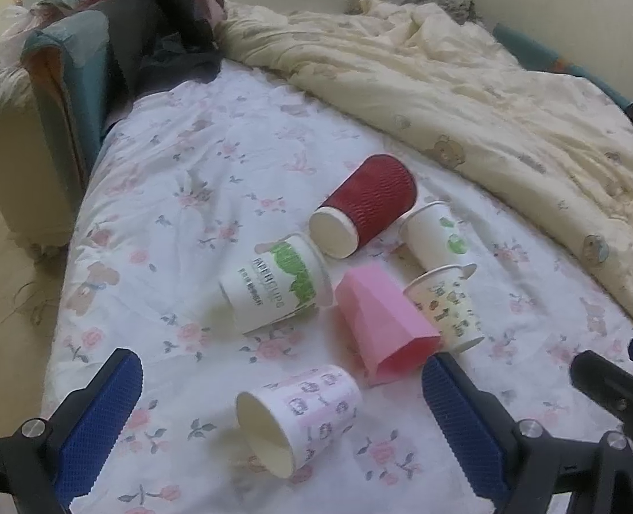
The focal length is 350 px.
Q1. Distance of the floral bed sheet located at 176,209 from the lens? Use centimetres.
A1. 39.3 cm

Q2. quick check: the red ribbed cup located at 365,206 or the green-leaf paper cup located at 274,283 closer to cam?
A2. the green-leaf paper cup

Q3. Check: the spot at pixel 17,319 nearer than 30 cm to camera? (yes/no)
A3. no

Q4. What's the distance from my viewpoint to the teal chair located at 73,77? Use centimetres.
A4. 33.8 cm

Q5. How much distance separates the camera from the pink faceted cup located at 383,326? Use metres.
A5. 0.276 m

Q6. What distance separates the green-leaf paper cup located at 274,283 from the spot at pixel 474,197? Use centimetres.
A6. 37.1 cm

